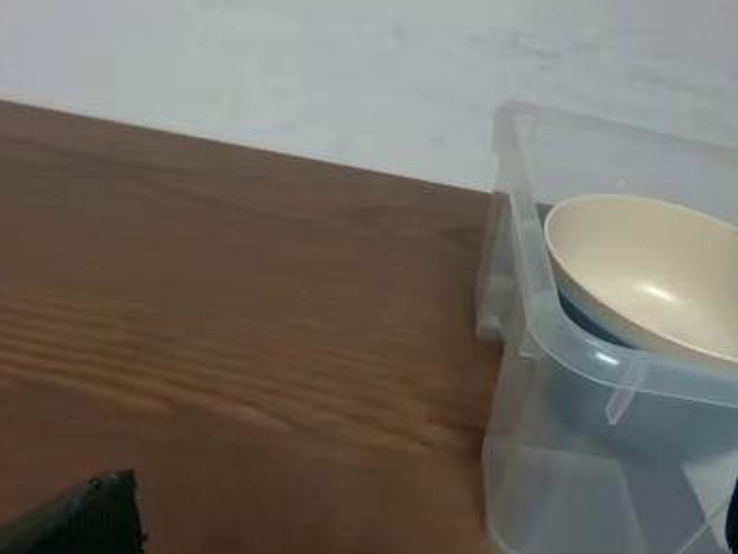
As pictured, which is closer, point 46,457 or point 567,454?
point 567,454

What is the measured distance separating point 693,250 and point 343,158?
34.3 cm

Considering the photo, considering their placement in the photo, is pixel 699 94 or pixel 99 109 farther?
pixel 99 109

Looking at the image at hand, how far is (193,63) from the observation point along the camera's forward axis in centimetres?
57.6

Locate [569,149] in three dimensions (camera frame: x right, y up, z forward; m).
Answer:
(0.135, 0.086, 0.405)

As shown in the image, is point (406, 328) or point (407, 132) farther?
point (407, 132)

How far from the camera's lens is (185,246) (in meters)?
0.452

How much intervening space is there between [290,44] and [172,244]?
222 mm

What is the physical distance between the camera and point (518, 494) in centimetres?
24.6

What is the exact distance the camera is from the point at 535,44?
1.745ft

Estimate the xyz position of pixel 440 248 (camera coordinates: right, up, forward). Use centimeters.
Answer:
(6.0, 2.3, 50.6)

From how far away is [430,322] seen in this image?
1.378ft

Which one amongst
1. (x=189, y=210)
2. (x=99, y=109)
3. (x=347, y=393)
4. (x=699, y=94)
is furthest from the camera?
(x=99, y=109)

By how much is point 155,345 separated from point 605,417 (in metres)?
0.257

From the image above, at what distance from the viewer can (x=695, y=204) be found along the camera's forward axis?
16.37 inches

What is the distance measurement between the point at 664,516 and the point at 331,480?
150 mm

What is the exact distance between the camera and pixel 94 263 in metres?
0.421

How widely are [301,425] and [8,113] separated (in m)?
0.460

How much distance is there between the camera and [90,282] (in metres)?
0.403

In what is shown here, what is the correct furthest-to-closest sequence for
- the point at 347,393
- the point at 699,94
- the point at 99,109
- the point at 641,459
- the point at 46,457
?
1. the point at 99,109
2. the point at 699,94
3. the point at 347,393
4. the point at 46,457
5. the point at 641,459

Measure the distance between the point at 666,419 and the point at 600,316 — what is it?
0.300ft

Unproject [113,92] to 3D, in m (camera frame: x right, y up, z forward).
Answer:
(-0.238, 0.173, 0.600)

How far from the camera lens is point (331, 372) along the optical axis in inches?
14.40
